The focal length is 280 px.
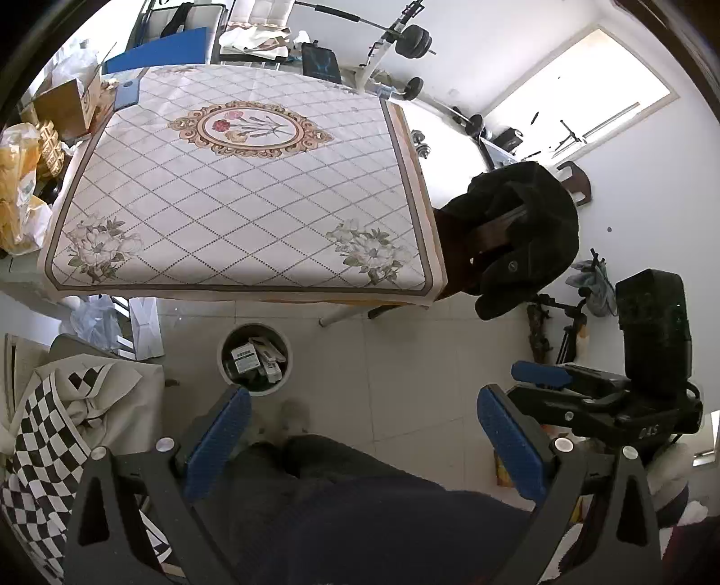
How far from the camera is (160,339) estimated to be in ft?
2.899

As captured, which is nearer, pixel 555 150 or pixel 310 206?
pixel 310 206

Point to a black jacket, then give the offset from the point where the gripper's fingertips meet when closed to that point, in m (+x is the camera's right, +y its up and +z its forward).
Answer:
(522, 234), offset (0.639, 0.318, 0.834)

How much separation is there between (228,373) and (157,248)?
1.787ft

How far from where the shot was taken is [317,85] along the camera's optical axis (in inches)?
25.41

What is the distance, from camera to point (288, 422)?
1.043 meters

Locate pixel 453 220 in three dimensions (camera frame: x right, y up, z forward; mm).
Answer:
(425, 403, 1236)

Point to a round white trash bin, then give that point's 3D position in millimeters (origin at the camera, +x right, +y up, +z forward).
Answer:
[254,358], at (-347, -170, 828)

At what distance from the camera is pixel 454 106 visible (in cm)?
253.5

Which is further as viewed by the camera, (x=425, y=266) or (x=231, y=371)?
(x=231, y=371)

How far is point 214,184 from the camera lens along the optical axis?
1.450 feet

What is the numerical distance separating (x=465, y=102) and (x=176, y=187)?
10.984 feet

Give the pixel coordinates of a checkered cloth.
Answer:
[50,423]

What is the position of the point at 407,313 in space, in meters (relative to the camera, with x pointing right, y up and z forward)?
(0.233, -0.048, 1.496)

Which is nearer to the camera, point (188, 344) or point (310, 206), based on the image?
point (310, 206)

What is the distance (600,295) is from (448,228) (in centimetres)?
127.8

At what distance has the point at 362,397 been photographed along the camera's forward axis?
124.7cm

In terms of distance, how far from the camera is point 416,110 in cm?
229.7

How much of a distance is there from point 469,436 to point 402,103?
9.598 feet

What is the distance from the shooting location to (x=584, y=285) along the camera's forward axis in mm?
1429

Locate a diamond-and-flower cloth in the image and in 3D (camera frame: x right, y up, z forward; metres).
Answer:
(243,189), at (-0.232, 0.222, 0.468)
